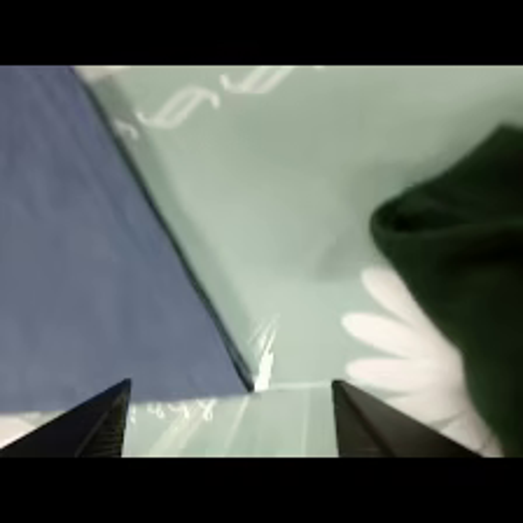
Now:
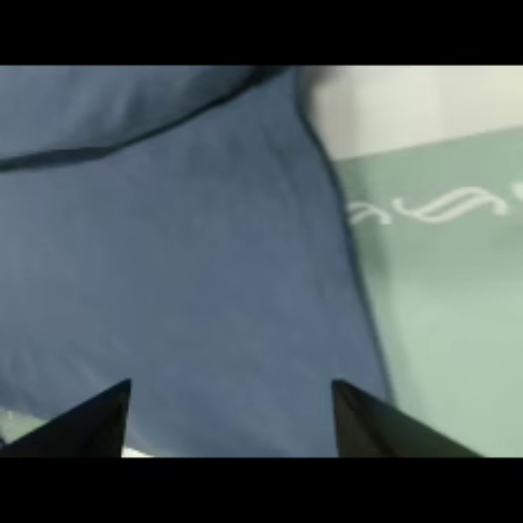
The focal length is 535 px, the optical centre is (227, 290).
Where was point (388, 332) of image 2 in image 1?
[188, 238]
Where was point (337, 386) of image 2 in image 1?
on the gripper
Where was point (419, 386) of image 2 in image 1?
[225, 282]
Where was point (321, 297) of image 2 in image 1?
[127, 221]
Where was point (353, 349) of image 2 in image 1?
[167, 262]
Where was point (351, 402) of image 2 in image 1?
on the gripper
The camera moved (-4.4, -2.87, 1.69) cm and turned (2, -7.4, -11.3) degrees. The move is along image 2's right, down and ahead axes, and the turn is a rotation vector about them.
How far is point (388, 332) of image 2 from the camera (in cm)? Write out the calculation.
Match in image 1: (188, 238)
Lens distortion: small
Without the rotation = (188, 238) rotated by (-2, 7.4, 11.3) degrees = (266, 257)
Shift in x = 266 - 388 = -122 px
Pixels from centre = 266 - 227 = 39 px
Depth = (focal length * move right - pixels from centre * move ahead) / shift = (535 * (-4.4) - 39 * 1.69) / (-122) = (-2354 - 65.91) / (-122) = -2419.91 / (-122) = 19.8 cm
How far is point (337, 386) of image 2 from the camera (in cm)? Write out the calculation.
Match in image 1: it moves with the camera, so can't triangulate
Depth by eye ≈ 19.0 cm
